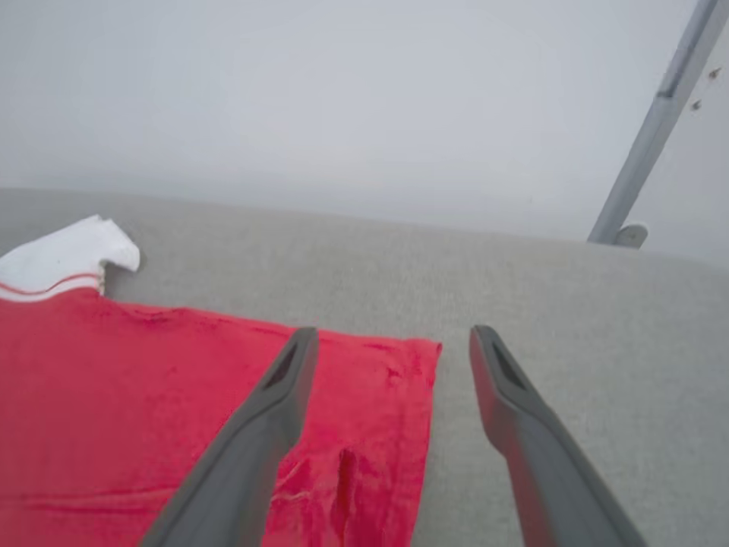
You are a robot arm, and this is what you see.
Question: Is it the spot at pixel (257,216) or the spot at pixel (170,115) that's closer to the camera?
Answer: The spot at pixel (257,216) is in front.

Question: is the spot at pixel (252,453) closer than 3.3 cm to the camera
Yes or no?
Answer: No.

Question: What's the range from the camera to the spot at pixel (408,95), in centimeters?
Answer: 47.0 cm or so.

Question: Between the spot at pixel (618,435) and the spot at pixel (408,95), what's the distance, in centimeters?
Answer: Estimated: 42.3 cm.

